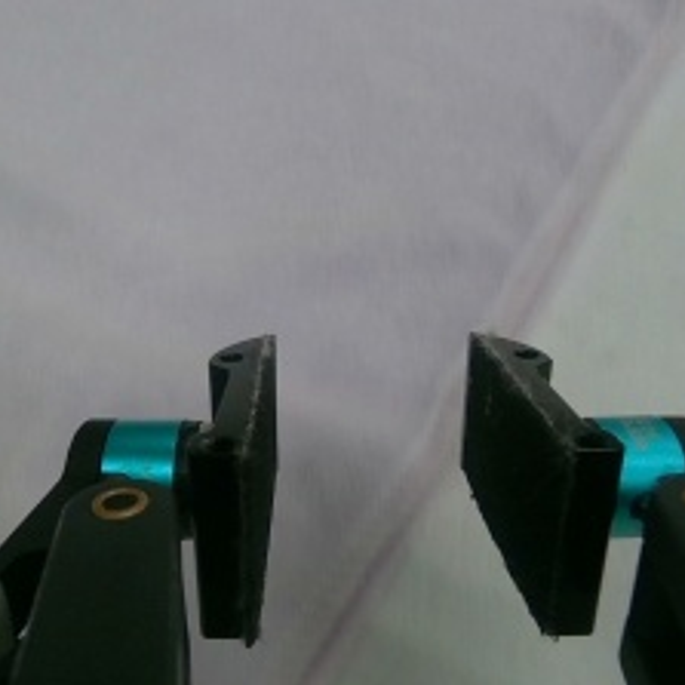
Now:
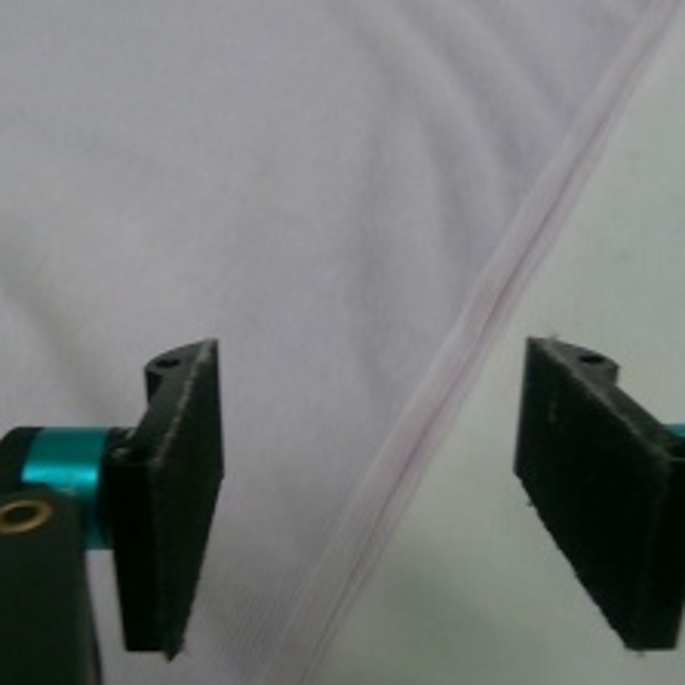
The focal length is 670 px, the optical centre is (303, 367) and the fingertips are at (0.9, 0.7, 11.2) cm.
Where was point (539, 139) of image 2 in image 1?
[530, 192]
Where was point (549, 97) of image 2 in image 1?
[548, 136]
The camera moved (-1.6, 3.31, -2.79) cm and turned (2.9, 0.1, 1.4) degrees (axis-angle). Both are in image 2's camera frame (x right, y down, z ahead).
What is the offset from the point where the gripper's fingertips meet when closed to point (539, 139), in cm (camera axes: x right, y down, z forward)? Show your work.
Match in image 1: (530, 192)
Lens distortion: small
Without the rotation = (530, 192) rotated by (-2.9, -0.1, -1.4) degrees = (522, 222)
Disparity in y = 222 - 139 = 83 px
Pixels from centre = 222 - 367 = -145 px
Depth = (focal length * move down - pixels from centre * move ahead) / disparity = (670 * 3.31 - (-145) * (-2.79)) / 83 = (2217.7 - 404.55) / 83 = 1813.15 / 83 = 21.8 cm
Right of the camera = (x - centre x) * depth / focal length = (539 - 303) * 21.8 / 670 = 7.7 cm
Down from the camera = (y - centre y) * depth / focal length = (139 - 367) * 21.8 / 670 = -7.4 cm
From the fingertips = (right, down, depth) - fingertips = (7.7, -7.4, 21.8) - (0.9, 0.7, 11.2) = (6.8, -8.1, 10.6) cm
Between the fingers? no
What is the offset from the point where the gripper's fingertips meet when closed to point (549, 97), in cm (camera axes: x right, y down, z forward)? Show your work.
Match in image 1: (548, 136)
Lens distortion: small
Without the rotation = (548, 136) rotated by (-2.9, -0.1, -1.4) degrees = (538, 168)
Disparity in y = 168 - 97 = 71 px
Pixels from centre = 168 - 367 = -199 px
Depth = (focal length * move down - pixels from centre * move ahead) / disparity = (670 * 3.31 - (-199) * (-2.79)) / 71 = (2217.7 - 555.21) / 71 = 1662.49 / 71 = 23.4 cm
Right of the camera = (x - centre x) * depth / focal length = (549 - 303) * 23.4 / 670 = 8.6 cm
Down from the camera = (y - centre y) * depth / focal length = (97 - 367) * 23.4 / 670 = -9.4 cm
From the fingertips = (right, down, depth) - fingertips = (8.6, -9.4, 23.4) - (0.9, 0.7, 11.2) = (7.7, -10.1, 12.2) cm
Between the fingers? no
